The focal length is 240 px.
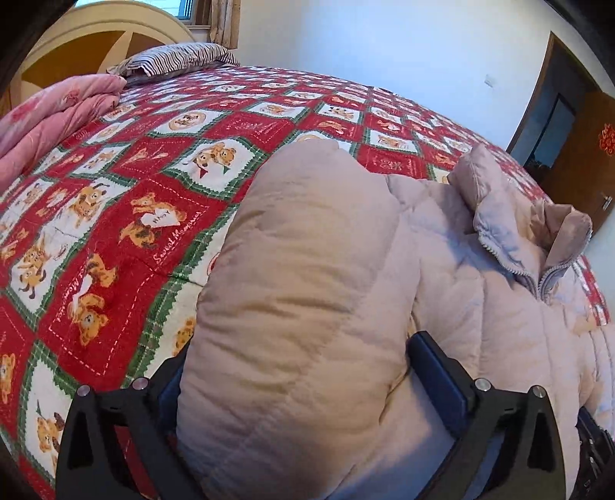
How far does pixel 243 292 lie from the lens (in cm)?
7.4

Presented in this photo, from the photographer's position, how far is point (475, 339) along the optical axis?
9.9 centimetres

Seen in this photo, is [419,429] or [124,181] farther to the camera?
[124,181]

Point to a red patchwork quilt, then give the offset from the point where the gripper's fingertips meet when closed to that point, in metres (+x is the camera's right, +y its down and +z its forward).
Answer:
(153,215), offset (-0.113, -0.071, 0.012)

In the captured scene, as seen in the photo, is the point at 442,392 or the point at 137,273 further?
the point at 137,273

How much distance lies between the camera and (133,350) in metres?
0.09

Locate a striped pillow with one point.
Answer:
(173, 62)

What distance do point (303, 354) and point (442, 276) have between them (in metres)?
0.10

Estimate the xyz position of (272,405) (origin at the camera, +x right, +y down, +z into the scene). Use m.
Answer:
(-0.011, 0.041, 0.060)

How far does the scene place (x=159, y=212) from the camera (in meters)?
0.15

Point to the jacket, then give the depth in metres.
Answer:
(480, 300), 0.112 metres

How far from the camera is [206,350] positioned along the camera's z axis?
6.9 centimetres

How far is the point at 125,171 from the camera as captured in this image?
17.3cm

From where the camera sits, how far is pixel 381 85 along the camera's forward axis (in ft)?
4.01

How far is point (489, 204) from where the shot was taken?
128mm

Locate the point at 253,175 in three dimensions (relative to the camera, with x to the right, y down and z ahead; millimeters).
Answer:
(-52, -83, 206)

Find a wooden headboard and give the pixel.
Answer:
(96, 34)

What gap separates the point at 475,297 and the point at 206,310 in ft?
0.46

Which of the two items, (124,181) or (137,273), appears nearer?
(137,273)

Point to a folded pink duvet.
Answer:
(50, 115)

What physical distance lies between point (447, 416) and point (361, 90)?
0.87 meters

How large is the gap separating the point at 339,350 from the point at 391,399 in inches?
1.55
